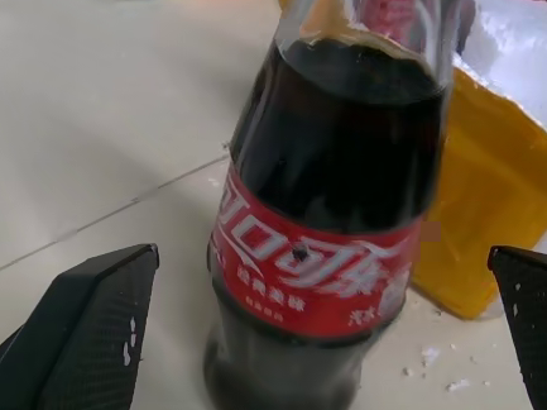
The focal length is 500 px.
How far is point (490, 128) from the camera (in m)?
0.16
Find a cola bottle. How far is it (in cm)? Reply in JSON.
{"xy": [336, 144], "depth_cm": 9.9}
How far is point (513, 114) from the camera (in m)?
0.15
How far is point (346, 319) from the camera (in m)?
0.12
